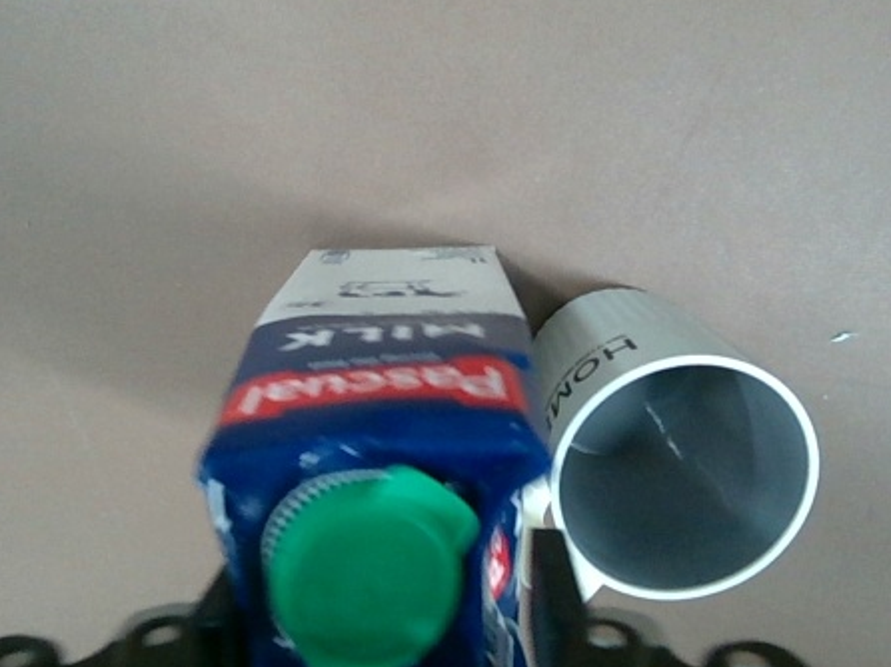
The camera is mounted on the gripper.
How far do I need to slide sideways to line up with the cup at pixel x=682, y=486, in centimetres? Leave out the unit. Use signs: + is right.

+9.6

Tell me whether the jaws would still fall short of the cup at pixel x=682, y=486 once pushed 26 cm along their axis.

No.

